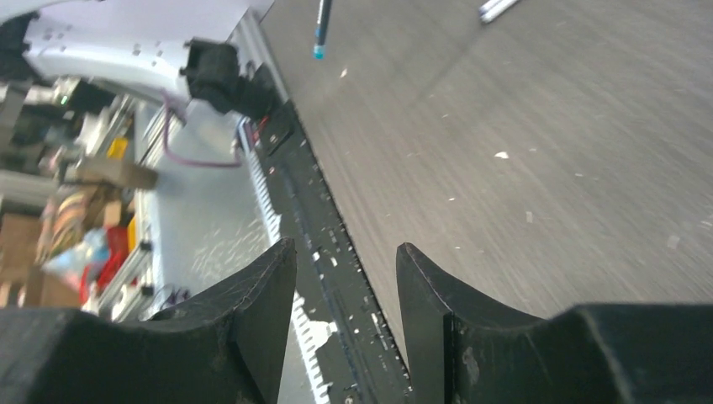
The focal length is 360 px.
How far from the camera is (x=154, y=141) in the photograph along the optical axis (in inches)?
39.78

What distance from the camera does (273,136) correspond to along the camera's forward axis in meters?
0.60

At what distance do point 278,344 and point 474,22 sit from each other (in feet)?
1.33

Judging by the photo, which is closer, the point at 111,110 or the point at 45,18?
the point at 45,18

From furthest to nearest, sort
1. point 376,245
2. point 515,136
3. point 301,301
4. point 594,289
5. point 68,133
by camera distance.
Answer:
point 68,133, point 301,301, point 376,245, point 515,136, point 594,289

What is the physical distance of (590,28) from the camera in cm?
31.5

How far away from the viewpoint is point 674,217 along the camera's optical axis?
0.25 m

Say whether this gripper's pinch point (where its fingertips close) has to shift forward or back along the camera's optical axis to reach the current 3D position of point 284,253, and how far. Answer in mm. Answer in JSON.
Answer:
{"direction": "back", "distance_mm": 23}

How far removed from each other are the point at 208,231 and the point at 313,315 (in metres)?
0.33

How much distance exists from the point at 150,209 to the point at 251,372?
947 millimetres

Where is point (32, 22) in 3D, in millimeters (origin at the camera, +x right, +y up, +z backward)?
(-418, 240, -471)

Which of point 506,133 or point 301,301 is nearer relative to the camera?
point 506,133

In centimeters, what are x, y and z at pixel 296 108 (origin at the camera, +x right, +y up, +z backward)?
(-9.0, 15.6, -58.4)

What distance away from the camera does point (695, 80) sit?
0.851 ft

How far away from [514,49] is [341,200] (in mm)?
254

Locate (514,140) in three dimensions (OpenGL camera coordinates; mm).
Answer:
(151, 61, -337)

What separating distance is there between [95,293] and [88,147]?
1.89 metres

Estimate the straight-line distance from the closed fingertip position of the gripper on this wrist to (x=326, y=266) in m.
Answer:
0.32

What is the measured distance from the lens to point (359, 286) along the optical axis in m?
0.42

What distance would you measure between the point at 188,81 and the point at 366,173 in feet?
0.96

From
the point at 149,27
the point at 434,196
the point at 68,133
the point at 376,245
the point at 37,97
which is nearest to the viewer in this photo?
the point at 434,196

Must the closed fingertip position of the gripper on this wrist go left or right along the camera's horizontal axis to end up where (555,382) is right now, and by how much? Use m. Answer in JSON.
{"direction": "right", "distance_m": 0.026}

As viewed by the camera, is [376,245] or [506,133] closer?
[506,133]

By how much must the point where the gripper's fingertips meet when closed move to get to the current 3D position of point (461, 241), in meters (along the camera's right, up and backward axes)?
(0.108, -0.015, -0.201)

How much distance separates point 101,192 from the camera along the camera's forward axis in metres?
3.19

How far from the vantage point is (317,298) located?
0.45m

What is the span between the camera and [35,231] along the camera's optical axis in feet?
11.07
